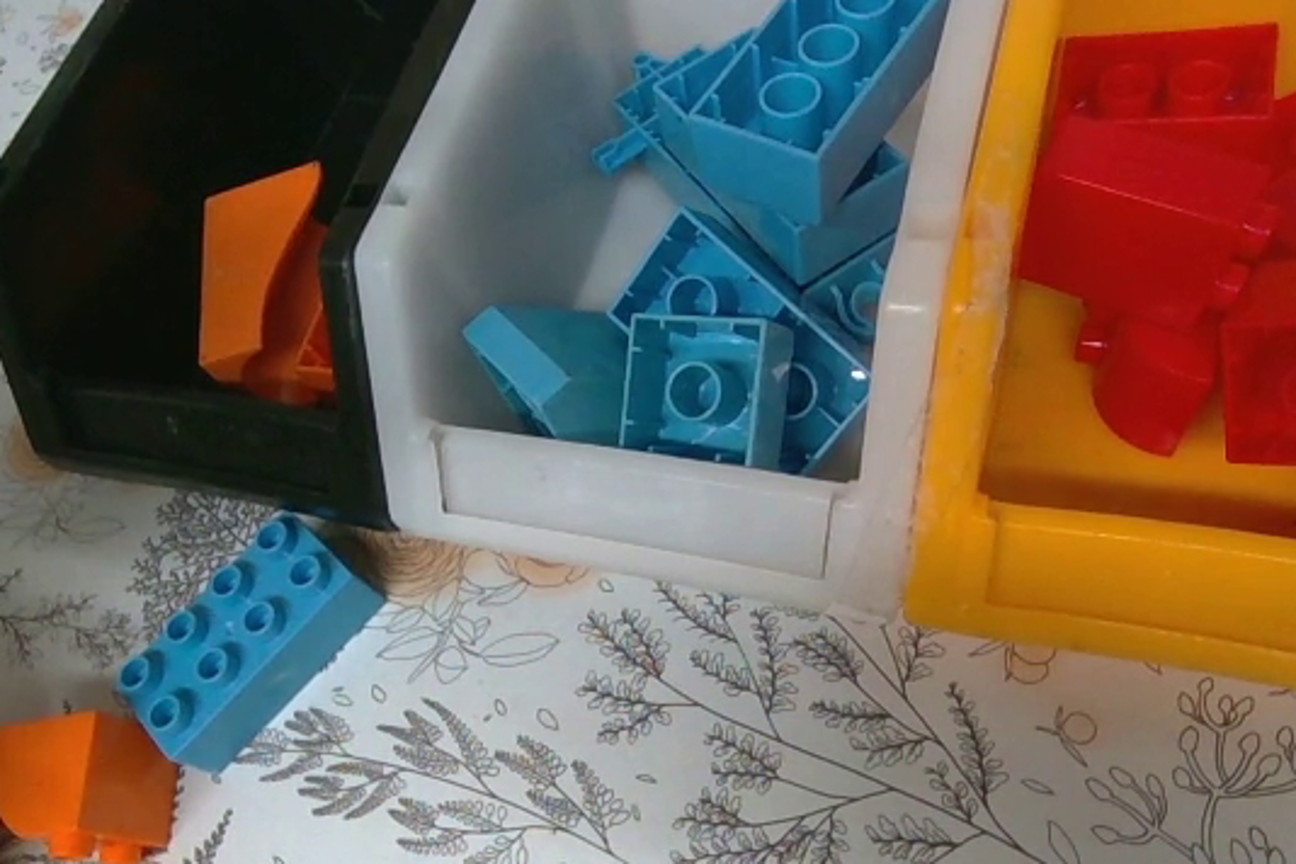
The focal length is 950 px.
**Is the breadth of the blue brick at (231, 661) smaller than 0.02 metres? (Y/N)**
N

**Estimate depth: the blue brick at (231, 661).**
0.234 metres

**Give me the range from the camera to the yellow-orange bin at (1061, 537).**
0.173 metres

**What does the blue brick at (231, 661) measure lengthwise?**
0.062 metres

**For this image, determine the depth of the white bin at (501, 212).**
0.227 metres

